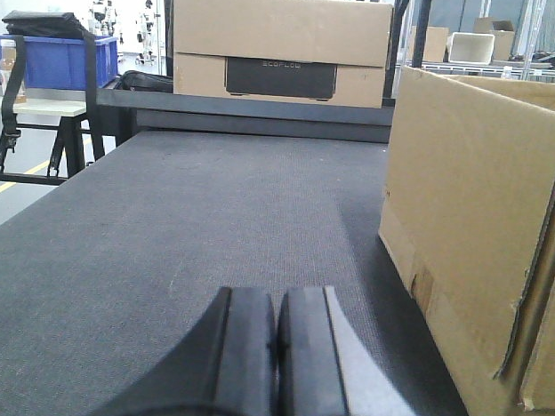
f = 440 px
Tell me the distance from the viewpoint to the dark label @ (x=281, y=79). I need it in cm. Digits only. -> 110.4
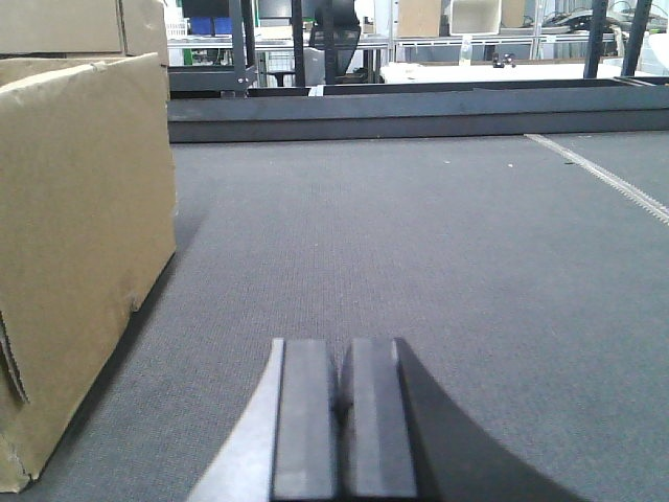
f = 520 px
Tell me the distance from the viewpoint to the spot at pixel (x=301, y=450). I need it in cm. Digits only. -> 7.8
